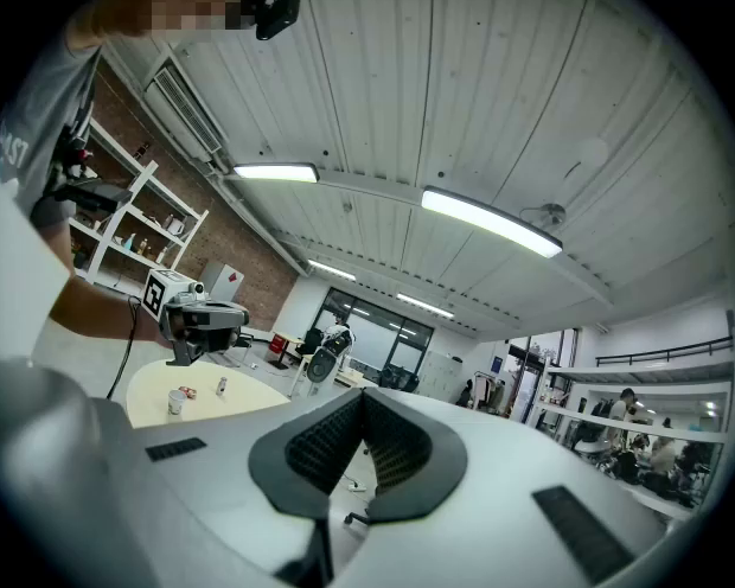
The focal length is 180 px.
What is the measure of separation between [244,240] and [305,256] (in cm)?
187.7

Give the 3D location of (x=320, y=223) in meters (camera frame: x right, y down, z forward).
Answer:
(-0.829, -1.261, 3.023)

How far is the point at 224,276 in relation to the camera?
259.8 cm

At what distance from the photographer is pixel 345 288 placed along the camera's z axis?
5.665 metres

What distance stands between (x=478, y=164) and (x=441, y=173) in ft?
1.072

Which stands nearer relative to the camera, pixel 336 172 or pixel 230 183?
pixel 336 172

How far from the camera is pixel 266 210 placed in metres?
3.265

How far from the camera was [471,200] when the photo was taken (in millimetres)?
1131

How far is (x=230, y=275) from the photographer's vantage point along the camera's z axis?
270.9 cm

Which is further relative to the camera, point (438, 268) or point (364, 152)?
point (438, 268)

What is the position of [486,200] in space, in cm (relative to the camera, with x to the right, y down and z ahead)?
(109.6, -86.0, 138.4)

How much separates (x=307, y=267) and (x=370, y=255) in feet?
9.169

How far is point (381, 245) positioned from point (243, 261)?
9.962 ft

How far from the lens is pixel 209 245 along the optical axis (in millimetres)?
2583

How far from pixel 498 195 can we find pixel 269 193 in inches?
127.90

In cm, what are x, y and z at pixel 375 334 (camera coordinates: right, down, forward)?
(23.4, 123.8, 531.8)

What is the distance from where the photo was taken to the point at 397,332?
527.7 centimetres

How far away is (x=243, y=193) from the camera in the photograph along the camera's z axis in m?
2.864

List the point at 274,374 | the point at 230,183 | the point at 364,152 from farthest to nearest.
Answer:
the point at 274,374, the point at 230,183, the point at 364,152

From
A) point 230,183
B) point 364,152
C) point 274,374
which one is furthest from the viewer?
point 274,374

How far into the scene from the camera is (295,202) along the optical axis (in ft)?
8.669

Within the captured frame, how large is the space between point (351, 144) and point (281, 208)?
2.162m

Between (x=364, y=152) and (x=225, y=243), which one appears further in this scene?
(x=225, y=243)
